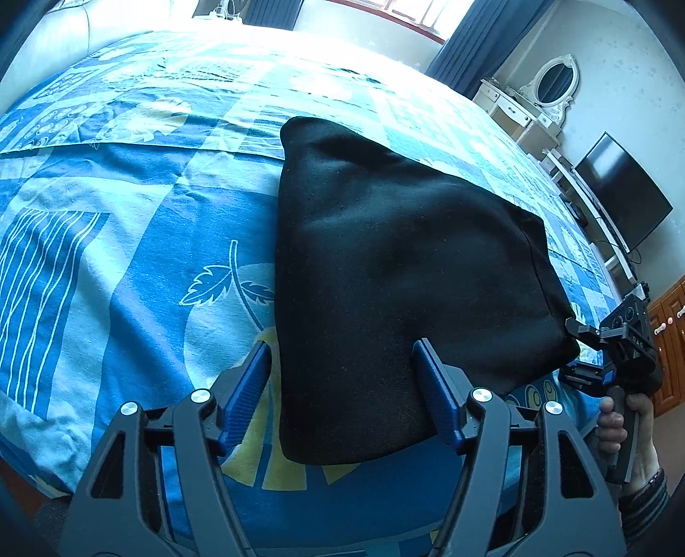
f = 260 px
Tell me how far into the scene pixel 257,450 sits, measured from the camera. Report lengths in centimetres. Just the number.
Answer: 10.5
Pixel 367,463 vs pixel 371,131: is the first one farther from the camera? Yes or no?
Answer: No.
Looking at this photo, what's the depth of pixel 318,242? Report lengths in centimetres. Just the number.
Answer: 12.5
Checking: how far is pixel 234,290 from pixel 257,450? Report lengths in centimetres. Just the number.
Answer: 9.2
